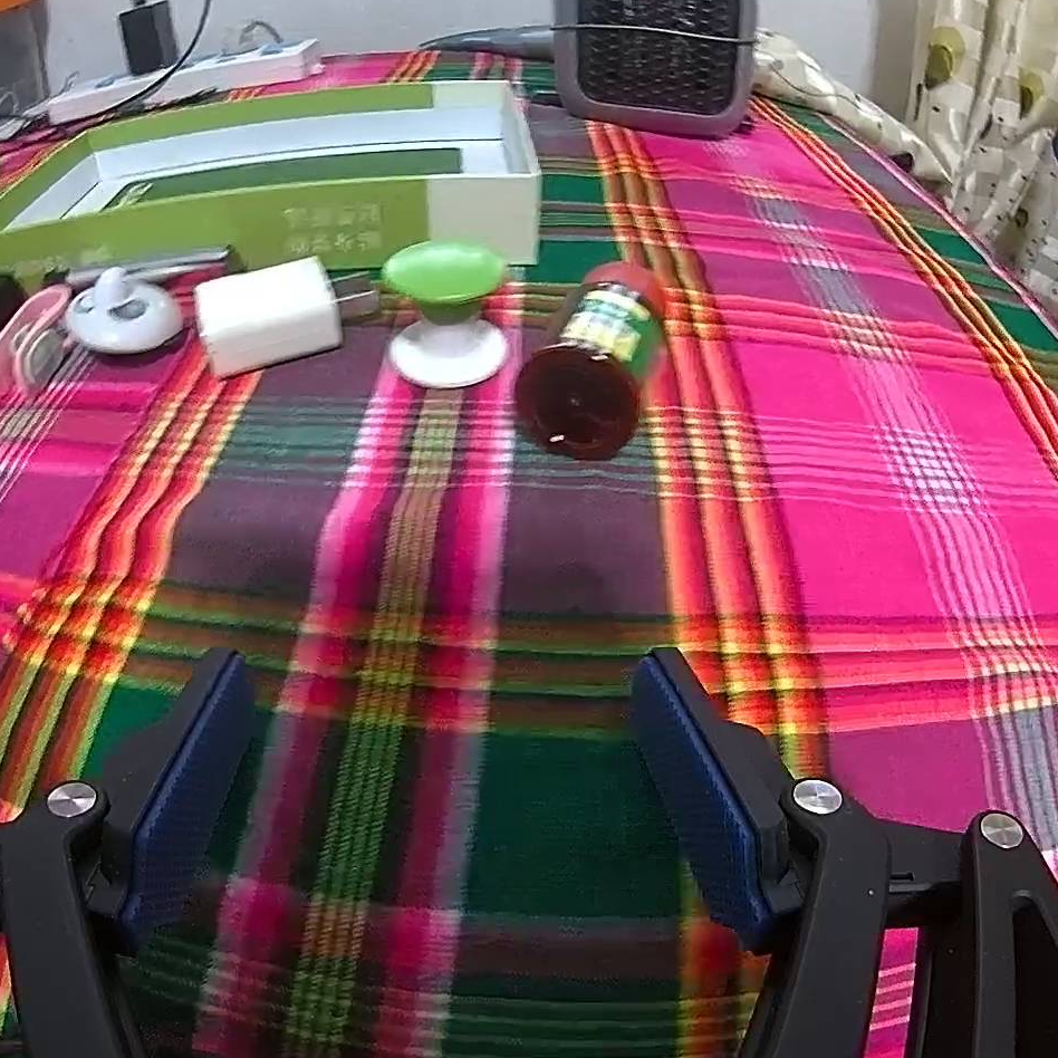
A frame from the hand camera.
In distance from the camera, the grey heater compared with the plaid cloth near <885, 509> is farther.
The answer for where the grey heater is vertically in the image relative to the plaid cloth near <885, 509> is up.
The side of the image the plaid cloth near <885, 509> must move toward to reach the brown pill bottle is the left.
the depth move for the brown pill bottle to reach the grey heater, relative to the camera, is farther
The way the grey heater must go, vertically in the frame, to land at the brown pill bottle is down.
